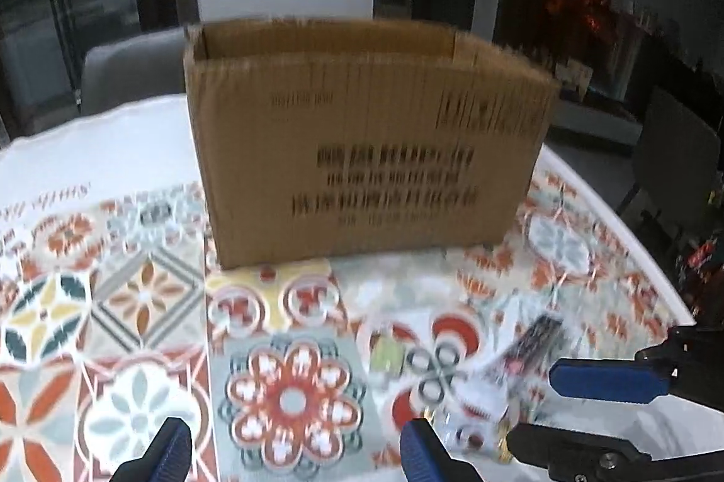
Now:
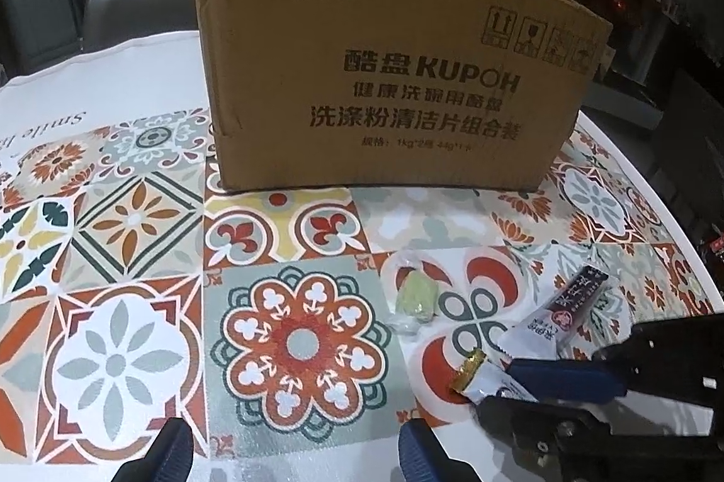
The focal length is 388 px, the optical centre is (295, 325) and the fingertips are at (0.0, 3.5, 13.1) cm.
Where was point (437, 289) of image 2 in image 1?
[404, 349]
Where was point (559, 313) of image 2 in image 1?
[510, 363]
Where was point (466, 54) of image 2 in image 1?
[423, 138]
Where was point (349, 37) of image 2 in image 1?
[320, 136]
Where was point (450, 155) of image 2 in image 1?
[417, 223]
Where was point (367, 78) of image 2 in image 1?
[338, 169]
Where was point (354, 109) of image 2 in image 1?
[328, 196]
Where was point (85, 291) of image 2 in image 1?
[107, 359]
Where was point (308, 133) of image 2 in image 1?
[290, 219]
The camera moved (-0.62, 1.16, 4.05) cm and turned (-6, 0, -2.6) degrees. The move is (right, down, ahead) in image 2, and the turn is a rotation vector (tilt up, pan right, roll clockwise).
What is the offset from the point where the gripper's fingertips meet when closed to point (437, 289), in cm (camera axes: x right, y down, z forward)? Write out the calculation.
In image 1: (404, 349)
Lens distortion: too large to triangulate
Depth ~ 18.3 cm
Right of the camera ~ 7.0 cm
Down from the camera ~ -1.8 cm
Offset = (right, down, depth) - fingertips = (7.0, -1.8, 18.3) - (0.0, 3.5, 13.1) = (7.0, -5.3, 5.2) cm
Between the fingers? no
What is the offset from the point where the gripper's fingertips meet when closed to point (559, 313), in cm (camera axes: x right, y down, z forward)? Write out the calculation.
In image 1: (510, 363)
Lens distortion: too large to triangulate
Depth ~ 16.8 cm
Right of the camera ~ 13.7 cm
Down from the camera ~ -0.6 cm
Offset = (right, down, depth) - fingertips = (13.7, -0.6, 16.8) - (0.0, 3.5, 13.1) = (13.7, -4.1, 3.7) cm
Between the fingers? no
